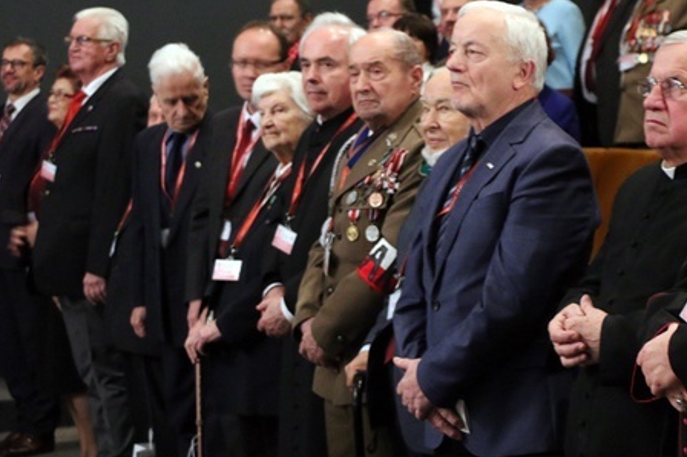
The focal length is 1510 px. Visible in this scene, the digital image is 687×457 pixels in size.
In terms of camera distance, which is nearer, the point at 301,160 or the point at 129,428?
the point at 301,160

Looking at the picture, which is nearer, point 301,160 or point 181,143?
point 301,160

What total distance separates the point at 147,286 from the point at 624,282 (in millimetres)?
2705

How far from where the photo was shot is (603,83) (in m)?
6.77

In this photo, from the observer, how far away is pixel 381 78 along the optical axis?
3.91 m

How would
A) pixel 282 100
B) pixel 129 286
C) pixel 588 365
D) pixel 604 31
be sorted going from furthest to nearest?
pixel 604 31 → pixel 129 286 → pixel 282 100 → pixel 588 365

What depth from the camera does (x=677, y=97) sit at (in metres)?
2.92

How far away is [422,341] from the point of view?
3.40m

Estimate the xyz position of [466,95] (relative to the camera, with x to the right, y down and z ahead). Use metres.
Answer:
(0.27, -0.29, 3.30)

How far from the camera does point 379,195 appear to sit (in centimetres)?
382

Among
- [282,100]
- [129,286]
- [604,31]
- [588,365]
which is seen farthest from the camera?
[604,31]

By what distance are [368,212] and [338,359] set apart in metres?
0.38

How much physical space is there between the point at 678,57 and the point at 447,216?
65cm

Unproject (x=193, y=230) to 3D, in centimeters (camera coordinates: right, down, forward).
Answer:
(-50, 1, 505)

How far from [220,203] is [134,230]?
854 mm

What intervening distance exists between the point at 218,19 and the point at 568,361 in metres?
6.30

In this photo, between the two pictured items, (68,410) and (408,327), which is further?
(68,410)

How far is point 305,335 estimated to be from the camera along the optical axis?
154 inches

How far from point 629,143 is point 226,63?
3.22 m

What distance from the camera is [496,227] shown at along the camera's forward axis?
10.5 feet

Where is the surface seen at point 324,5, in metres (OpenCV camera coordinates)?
(-0.11, -1.33, 9.02)

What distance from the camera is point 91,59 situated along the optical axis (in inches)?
245

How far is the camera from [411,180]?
381cm
